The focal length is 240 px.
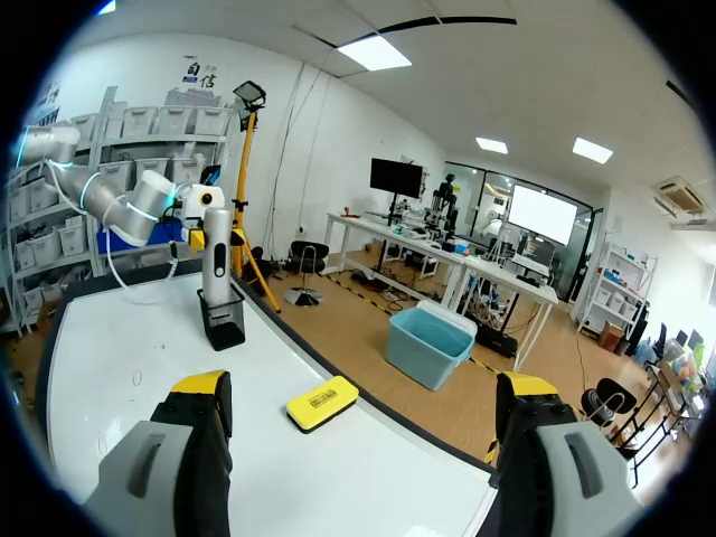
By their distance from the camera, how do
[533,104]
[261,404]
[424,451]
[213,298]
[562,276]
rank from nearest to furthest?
[424,451]
[261,404]
[213,298]
[533,104]
[562,276]

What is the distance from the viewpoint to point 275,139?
2237 mm

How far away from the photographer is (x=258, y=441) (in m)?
0.23

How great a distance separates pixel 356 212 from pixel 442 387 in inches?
117.27

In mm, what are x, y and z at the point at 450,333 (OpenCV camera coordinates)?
(614, 426, 1562)

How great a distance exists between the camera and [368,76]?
2272 mm

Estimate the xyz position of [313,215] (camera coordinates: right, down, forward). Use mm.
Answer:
(-685, -801, 3110)

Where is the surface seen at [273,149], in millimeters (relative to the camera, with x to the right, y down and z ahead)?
(-1026, -1415, 2272)

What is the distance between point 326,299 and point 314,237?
4.229 feet

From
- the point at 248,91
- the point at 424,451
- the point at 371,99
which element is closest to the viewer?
the point at 424,451

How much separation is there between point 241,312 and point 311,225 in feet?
9.53

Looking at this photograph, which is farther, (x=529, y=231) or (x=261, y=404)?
(x=529, y=231)

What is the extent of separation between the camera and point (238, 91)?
109.9 cm

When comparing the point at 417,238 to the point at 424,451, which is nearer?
the point at 424,451

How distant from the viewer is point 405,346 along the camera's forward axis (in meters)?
1.44

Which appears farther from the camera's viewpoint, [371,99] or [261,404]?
[371,99]

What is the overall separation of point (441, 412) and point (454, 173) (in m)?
5.58

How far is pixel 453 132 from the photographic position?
3.72 meters

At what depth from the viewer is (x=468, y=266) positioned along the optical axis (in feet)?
5.38

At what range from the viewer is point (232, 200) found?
205.4 cm

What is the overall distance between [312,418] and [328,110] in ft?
10.81

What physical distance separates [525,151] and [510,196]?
1528 millimetres

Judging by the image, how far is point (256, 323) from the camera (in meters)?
0.48
